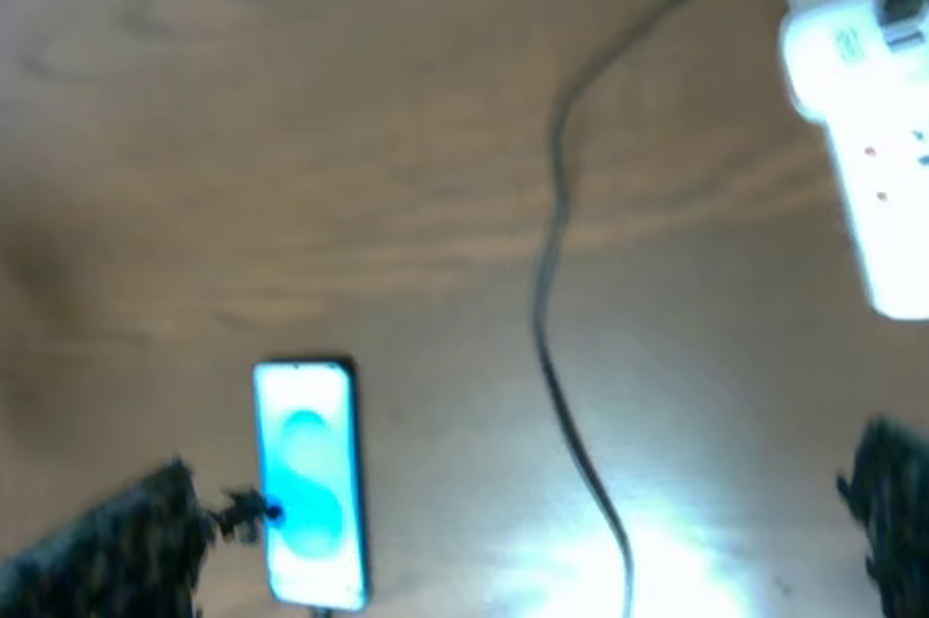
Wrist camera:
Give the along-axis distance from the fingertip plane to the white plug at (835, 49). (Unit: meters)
0.229m from the fingertips.

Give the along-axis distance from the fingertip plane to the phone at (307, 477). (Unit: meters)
0.257m from the fingertips.

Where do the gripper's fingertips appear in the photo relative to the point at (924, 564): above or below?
The gripper's fingertips appear above the point at (924, 564) in the photo.

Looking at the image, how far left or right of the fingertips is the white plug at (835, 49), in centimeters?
My estimate is 14.8cm right.

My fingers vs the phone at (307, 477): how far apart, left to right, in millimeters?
Approximately 130mm left.

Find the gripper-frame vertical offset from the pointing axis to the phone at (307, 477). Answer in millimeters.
Move the gripper 241mm down.

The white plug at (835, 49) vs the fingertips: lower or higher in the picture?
The white plug at (835, 49) is higher in the picture.

